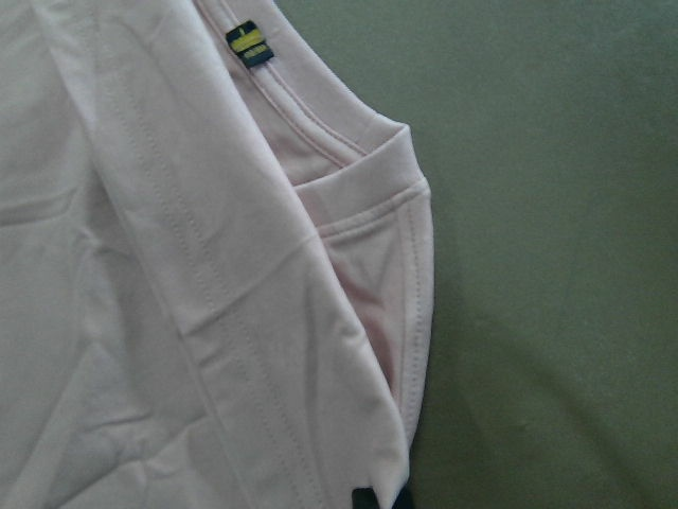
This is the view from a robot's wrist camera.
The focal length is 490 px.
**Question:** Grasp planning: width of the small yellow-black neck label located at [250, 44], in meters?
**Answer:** It measures about 0.012 m.

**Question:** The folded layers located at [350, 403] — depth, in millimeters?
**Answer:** 159 mm from the camera.

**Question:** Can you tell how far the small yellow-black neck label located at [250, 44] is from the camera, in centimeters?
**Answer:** 17.9 cm or so.

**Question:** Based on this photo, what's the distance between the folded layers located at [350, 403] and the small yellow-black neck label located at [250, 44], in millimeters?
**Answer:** Roughly 132 mm in a straight line.

